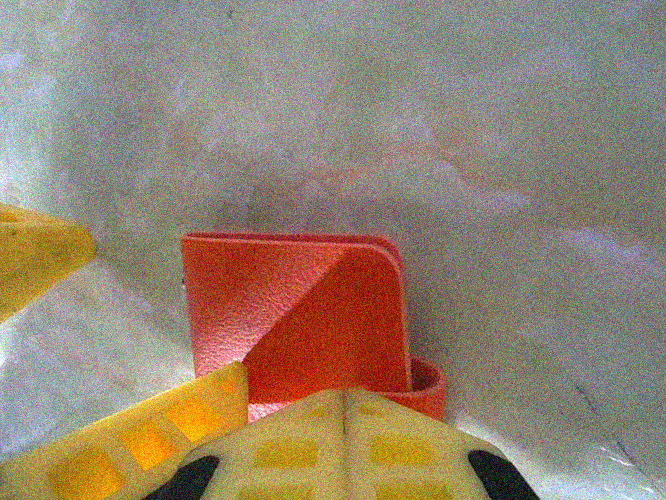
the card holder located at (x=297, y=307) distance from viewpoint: 0.101 m
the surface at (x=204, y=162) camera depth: 0.127 m
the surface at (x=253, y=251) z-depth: 0.104 m
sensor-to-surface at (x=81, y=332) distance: 0.185 m
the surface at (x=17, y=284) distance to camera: 0.146 m
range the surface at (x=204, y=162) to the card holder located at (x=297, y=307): 0.059 m
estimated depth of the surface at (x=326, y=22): 0.099 m
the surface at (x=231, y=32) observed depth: 0.114 m
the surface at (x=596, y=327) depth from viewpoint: 0.081 m
